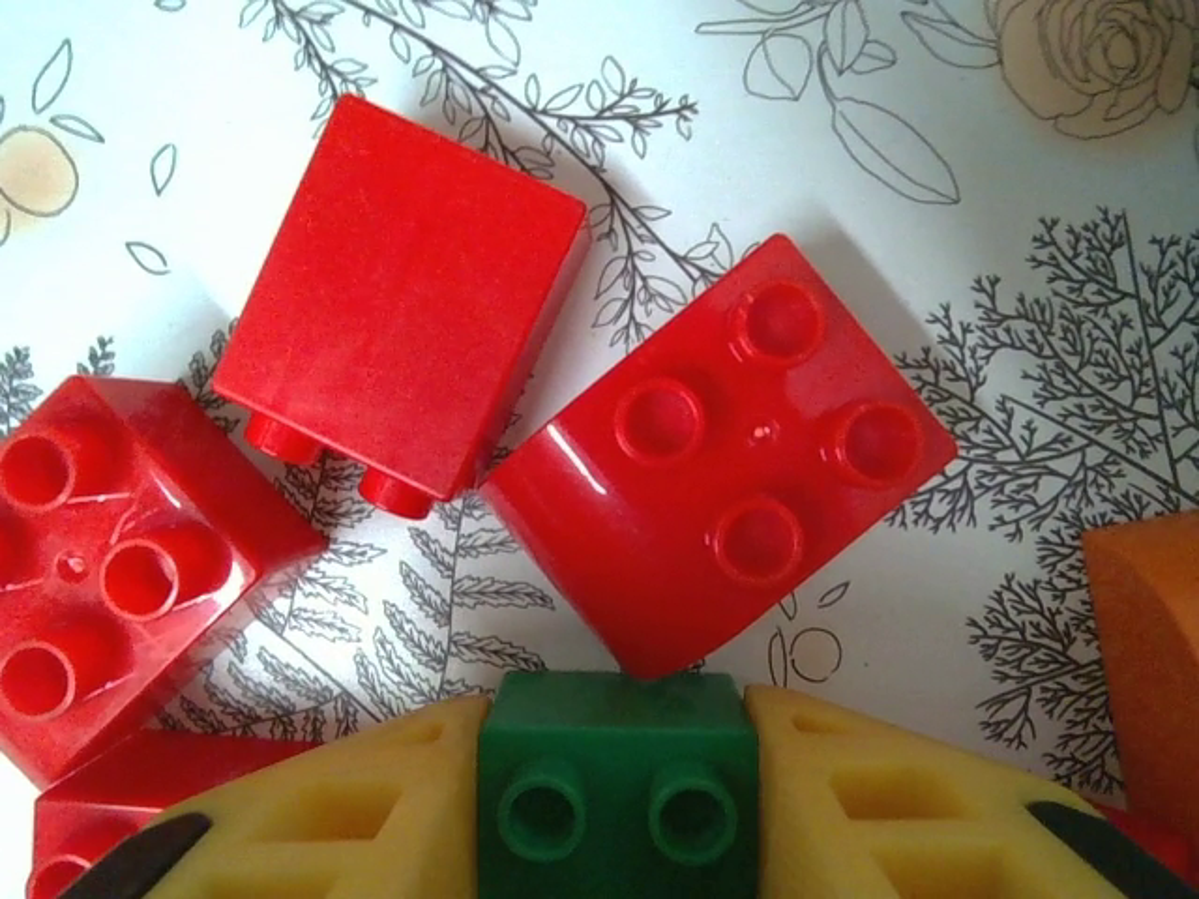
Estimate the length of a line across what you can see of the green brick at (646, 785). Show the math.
Real size ~ 3.1 cm
Edge pixels: (478, 785), (759, 785)
Size in the image = 759 - 478 = 281 px
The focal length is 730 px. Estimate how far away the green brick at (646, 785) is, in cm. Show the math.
Depth = focal length * real size / size in the image = 730 * 3.1 / 281 = 8.1 cm
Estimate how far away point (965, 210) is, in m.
0.096
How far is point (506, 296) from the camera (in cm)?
8.3
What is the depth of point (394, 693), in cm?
10.1
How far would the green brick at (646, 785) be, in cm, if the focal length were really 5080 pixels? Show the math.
Depth = focal length * real size / size in the image = 5080 * 3.1 / 281 = 56.0 cm
